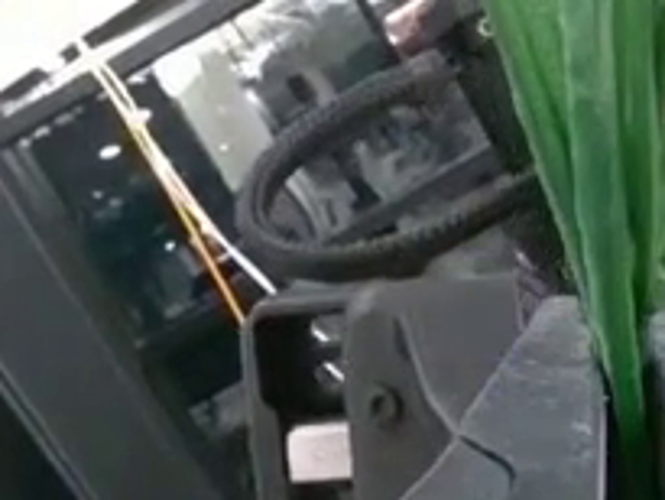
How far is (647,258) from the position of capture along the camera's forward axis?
0.097 metres

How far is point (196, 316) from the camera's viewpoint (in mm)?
3418

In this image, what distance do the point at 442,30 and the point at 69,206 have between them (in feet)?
11.051

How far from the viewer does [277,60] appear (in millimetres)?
3457

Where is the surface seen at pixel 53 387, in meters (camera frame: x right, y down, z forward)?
(-0.612, 0.306, 2.575)

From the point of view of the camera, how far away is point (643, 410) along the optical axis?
0.087 metres

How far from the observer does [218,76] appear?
347.4cm

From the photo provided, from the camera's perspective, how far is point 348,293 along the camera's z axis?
18.2 centimetres

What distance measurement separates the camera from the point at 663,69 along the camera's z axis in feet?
0.319

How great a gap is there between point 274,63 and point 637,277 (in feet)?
11.230

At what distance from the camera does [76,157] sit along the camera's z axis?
3.490 meters

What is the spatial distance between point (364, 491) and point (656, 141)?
8.9 cm

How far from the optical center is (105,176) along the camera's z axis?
3.502 meters

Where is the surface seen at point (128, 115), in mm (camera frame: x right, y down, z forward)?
(-614, -426, 3416)

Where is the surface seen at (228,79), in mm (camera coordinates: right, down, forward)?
(-317, -555, 3478)
